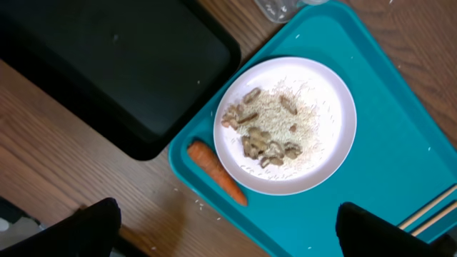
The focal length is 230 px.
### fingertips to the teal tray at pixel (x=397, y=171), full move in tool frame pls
0.254 m to the right, then 0.138 m down, then 0.213 m forward

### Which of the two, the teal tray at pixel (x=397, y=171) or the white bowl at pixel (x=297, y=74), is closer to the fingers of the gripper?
the white bowl

